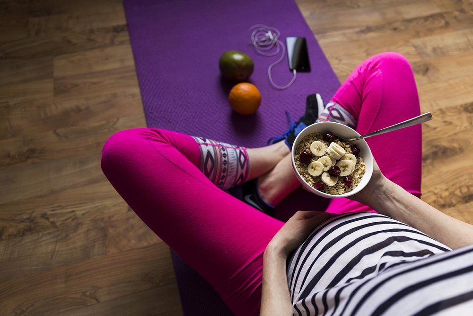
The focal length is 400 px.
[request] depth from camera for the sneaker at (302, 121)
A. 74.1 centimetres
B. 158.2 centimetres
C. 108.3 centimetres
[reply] C
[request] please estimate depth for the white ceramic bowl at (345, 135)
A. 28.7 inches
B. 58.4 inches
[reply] A
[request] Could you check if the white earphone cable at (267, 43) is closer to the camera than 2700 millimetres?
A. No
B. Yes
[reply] B
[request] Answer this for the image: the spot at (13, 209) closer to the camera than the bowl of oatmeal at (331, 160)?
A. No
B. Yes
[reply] A
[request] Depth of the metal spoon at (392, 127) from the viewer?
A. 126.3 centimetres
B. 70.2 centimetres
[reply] B
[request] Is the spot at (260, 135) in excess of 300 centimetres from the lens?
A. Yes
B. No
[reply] B
